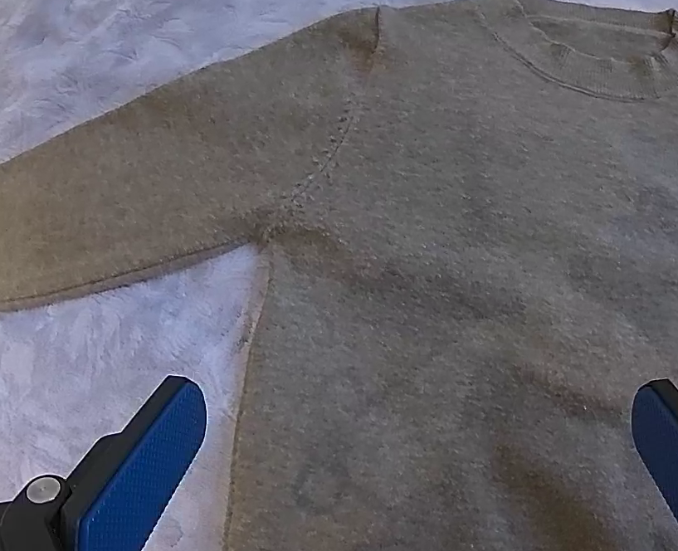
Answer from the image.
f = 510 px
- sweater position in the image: x=543, y=265
